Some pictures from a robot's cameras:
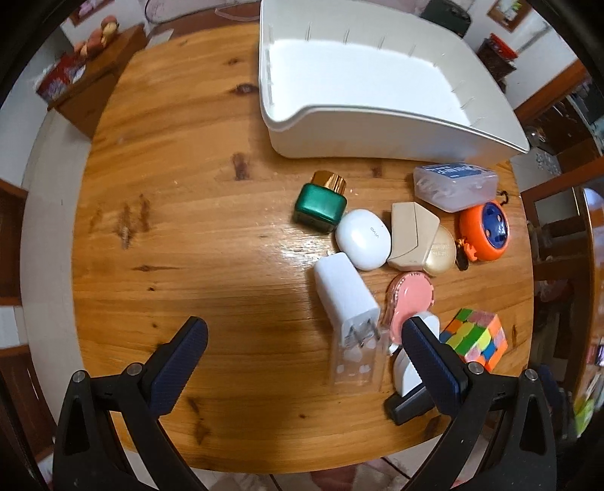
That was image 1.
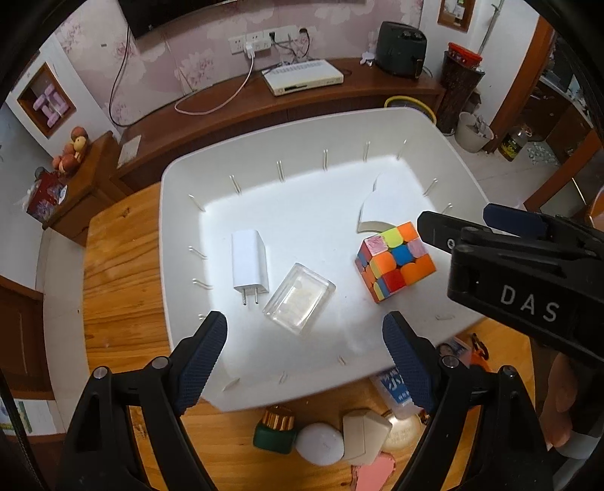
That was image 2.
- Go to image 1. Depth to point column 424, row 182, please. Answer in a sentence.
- Measured from the camera, point column 424, row 182 is 19.4 centimeters away.
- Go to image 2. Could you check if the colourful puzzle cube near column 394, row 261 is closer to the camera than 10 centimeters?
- no
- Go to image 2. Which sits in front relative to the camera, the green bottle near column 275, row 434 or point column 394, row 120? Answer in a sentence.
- Of the green bottle near column 275, row 434 and point column 394, row 120, the lower depth value goes to the green bottle near column 275, row 434.
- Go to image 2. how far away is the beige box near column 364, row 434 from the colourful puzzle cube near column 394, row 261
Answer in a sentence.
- The beige box near column 364, row 434 lies at a distance from the colourful puzzle cube near column 394, row 261 of about 16.3 centimeters.
